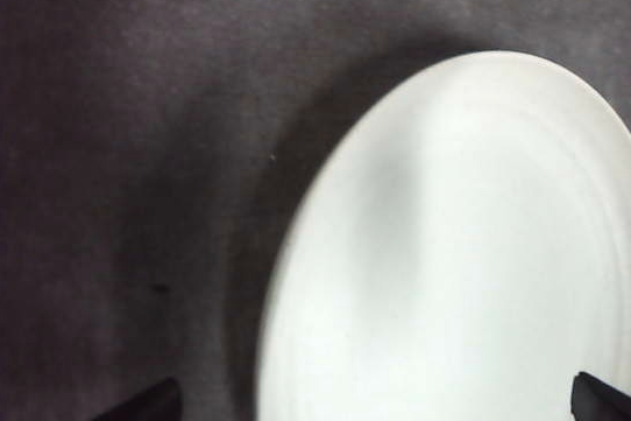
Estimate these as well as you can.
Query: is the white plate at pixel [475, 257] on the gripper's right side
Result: yes
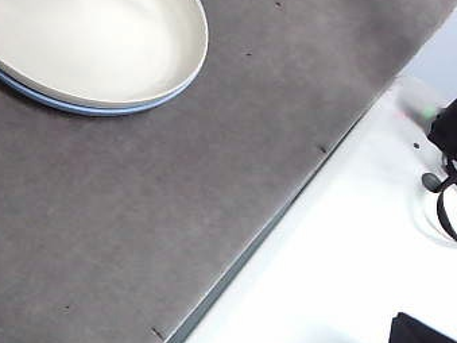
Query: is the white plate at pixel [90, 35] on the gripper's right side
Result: no
